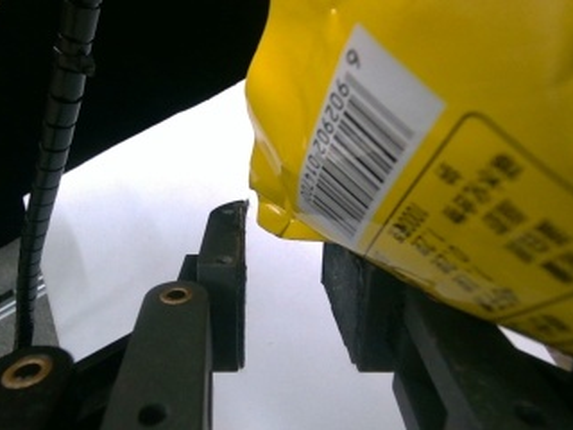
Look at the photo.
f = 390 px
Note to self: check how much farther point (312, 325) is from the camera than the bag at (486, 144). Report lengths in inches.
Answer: 7.6 in more distance.
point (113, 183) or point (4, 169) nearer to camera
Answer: It looks like point (113, 183) is nearer.
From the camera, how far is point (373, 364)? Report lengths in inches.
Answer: That's 4.2 in.
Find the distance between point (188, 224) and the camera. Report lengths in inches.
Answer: I'd say 12.1 in.
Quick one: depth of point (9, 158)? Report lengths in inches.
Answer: 36.3 in or so.
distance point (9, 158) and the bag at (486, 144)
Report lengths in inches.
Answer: About 45.0 in apart.
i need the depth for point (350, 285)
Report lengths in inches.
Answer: That's 4.3 in.
